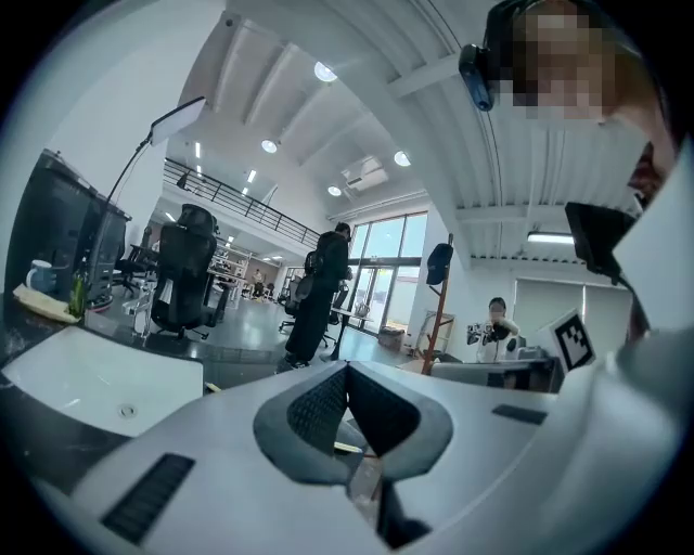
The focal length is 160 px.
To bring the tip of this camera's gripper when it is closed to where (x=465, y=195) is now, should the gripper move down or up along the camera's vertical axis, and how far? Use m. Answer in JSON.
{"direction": "up", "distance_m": 1.192}

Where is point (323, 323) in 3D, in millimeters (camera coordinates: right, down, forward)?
(-242, 480, 1746)

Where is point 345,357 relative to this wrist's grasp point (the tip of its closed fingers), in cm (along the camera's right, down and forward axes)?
(-1.6, 122.4, 243.7)

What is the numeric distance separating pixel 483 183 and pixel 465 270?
8.098 ft

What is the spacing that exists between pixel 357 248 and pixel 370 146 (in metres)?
3.725

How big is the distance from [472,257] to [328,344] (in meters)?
3.836

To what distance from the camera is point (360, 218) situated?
6.375 meters

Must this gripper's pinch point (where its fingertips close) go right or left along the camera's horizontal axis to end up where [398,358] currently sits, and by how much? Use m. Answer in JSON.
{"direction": "right", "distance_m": 1.104}

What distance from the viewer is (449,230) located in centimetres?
232.0

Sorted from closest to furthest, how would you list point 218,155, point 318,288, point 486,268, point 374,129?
point 318,288
point 486,268
point 374,129
point 218,155

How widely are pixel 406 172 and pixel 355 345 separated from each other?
5540mm

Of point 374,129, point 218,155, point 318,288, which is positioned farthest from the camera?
point 218,155

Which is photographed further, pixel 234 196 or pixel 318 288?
pixel 234 196

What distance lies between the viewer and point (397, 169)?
15.738ft

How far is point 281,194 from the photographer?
6.136 meters

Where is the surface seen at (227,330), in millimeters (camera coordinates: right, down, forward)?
(-1741, 740, 2044)

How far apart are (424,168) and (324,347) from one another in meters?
3.000

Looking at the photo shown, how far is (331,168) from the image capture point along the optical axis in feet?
18.477

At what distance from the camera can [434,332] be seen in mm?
853

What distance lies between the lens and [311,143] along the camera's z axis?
15.575 ft

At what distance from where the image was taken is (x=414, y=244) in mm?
4851

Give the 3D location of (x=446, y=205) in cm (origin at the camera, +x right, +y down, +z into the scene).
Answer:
(132.7, -98.6, 186.0)

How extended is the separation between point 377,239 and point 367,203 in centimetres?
142.5

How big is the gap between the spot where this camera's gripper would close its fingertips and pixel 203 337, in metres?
1.500

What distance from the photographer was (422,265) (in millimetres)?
4252

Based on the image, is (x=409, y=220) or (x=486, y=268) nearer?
(x=486, y=268)

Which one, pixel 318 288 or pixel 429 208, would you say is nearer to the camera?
pixel 318 288
